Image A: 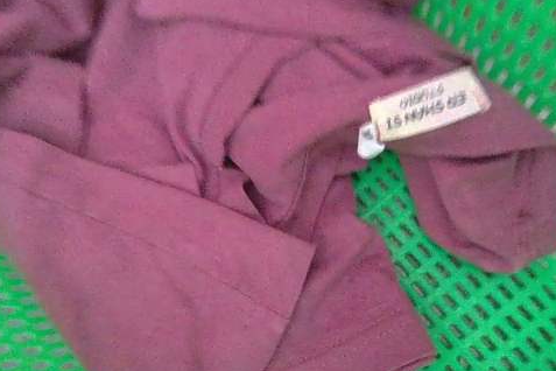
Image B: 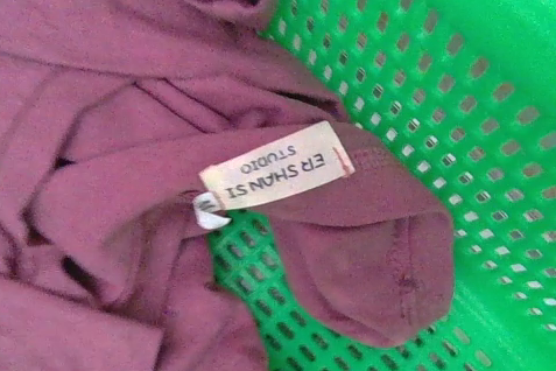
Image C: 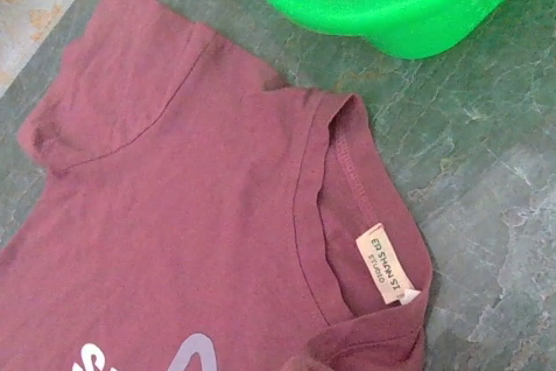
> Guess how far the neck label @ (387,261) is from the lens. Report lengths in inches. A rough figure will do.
10 in
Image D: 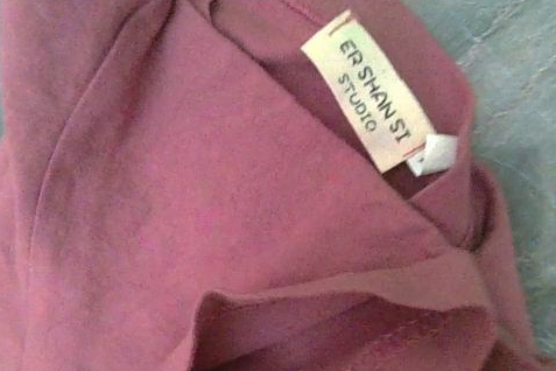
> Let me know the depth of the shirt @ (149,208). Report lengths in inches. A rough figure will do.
6 in
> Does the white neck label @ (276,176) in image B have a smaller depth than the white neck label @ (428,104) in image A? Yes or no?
yes
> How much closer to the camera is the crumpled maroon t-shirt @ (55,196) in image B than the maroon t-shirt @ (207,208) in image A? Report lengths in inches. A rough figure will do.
2 in
